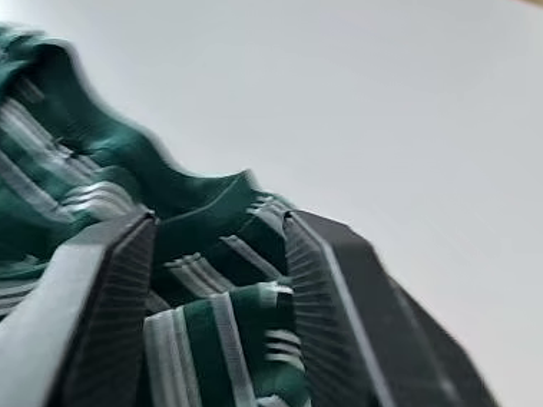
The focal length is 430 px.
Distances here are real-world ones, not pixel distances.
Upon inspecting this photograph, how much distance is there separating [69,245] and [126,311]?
0.016m

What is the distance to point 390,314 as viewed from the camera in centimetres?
6.6

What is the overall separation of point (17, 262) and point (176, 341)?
66mm

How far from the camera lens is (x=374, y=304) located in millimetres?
68

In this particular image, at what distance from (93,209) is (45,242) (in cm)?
2.1

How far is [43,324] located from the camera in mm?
60

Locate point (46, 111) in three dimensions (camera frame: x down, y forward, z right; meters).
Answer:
(-0.043, 0.194, -0.105)

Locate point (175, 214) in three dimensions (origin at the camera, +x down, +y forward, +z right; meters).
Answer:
(0.004, 0.168, -0.038)

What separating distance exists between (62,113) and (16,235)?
0.069 m

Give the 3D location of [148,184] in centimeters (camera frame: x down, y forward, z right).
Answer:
(-0.8, 17.4, -5.1)

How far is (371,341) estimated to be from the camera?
0.063 m

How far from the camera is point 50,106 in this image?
19.6 cm

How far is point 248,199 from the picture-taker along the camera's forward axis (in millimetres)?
174

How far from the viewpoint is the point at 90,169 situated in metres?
0.175

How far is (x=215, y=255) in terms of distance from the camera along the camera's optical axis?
15.7 centimetres

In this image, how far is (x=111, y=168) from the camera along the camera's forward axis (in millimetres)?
175
